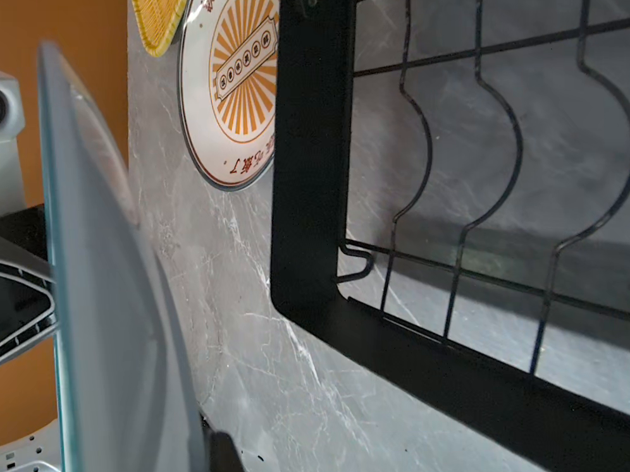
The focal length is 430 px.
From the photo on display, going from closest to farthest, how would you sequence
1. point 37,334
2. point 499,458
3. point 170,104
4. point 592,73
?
point 37,334, point 592,73, point 499,458, point 170,104

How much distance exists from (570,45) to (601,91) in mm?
21

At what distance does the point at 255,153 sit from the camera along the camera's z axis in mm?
356

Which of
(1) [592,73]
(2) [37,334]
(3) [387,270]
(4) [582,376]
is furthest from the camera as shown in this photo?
(3) [387,270]

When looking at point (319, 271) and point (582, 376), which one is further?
point (319, 271)

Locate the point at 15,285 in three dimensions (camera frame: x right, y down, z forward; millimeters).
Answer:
(-143, 24, 176)

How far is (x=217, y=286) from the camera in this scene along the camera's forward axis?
447mm

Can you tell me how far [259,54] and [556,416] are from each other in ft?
0.92

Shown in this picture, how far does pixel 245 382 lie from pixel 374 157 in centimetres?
25.4

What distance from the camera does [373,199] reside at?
0.28 meters

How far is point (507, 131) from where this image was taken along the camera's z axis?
0.22m

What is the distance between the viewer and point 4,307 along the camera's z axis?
17.4cm

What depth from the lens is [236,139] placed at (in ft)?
1.25

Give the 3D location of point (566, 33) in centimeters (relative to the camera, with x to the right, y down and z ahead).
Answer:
(9.3, -7.5, 20.1)

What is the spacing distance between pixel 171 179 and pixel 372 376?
0.34 m

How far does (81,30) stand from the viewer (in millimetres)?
583

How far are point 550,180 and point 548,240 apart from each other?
2.4cm

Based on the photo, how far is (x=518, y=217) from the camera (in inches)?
8.79

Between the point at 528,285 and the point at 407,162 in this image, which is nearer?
the point at 528,285

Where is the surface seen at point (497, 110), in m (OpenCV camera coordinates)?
(0.077, -0.054, 0.223)

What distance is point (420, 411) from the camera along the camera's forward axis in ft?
0.91

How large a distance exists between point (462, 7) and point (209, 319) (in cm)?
36.1

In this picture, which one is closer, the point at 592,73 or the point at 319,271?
the point at 592,73
